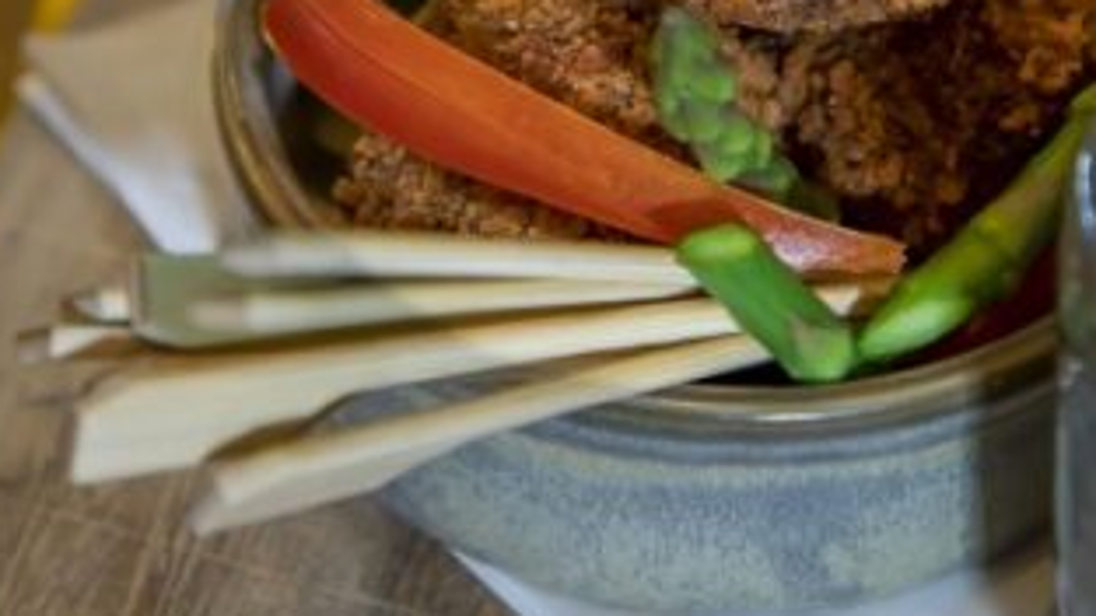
1. The bowl of fried chicken at <712, 96> from the grey ceramic bowl at <691, 446>, distance (cm)? Return JSON.
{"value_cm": 4.4}
2. How far away from the viewer does the bowl of fried chicken at <712, 96> sit (cm)? Return JSON.
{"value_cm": 60.8}
